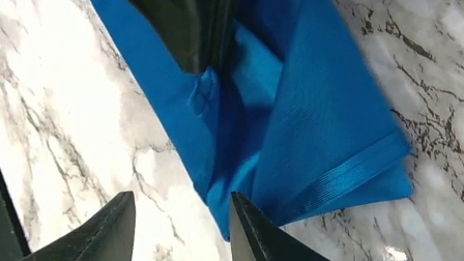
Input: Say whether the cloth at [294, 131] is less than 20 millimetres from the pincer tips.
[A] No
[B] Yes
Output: [A]
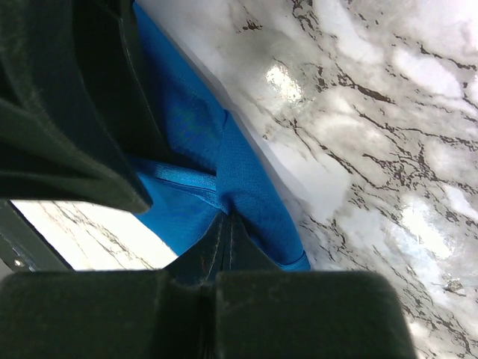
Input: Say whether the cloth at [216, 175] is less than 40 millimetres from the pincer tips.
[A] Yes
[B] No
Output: [A]
